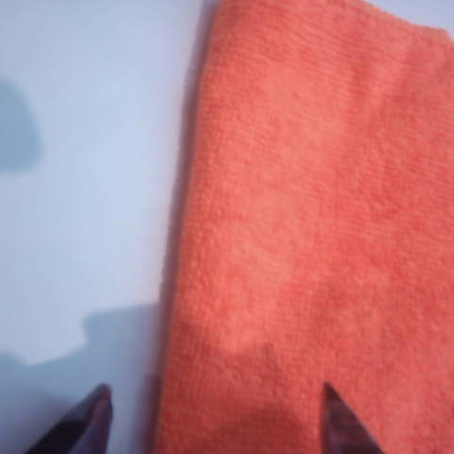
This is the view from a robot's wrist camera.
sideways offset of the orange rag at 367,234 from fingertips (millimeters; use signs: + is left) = -43
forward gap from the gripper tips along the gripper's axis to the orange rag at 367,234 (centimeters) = 5.1
